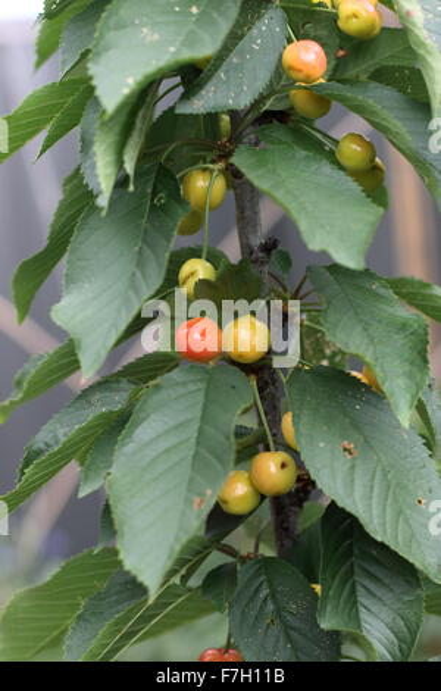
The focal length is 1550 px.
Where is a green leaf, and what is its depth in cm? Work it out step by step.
Pixel: (177, 456)
Opposite edges: (133, 571), (212, 368)
Size in pixels = √((212 − 133)² + (571 − 368)²) = 218 px
Physical size ≈ 8.3 cm
Depth = focal length × physical size ÷ size in pixels = 1550 × 8.3 ÷ 218 = 59.0 cm
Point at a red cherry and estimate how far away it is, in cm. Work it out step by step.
Pixel: (199, 340)
Opposite edges: (175, 340), (221, 340)
Size in pixels = 221 − 175 = 46 px
Physical size ≈ 1.9 cm
Depth = focal length × physical size ÷ size in pixels = 1550 × 1.9 ÷ 46 = 64.0 cm
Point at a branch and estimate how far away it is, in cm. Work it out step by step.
Pixel: (268, 374)
Opposite edges: (247, 138), (291, 544)
Size in pixels = √((291 − 247)² + (544 − 138)²) = 408 px
Physical size ≈ 18.7 cm
Depth = focal length × physical size ÷ size in pixels = 1550 × 18.7 ÷ 408 = 71.0 cm
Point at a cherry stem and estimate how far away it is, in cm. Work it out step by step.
Pixel: (208, 215)
Opposite edges: (203, 258), (215, 169)
Size in pixels = √((215 − 203)² + (258 − 169)²) = 90 px
Physical size ≈ 3.8 cm
Depth = focal length × physical size ÷ size in pixels = 1550 × 3.8 ÷ 90 = 65.4 cm
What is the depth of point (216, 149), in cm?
67.9
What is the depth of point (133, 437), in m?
0.602
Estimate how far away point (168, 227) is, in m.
0.625
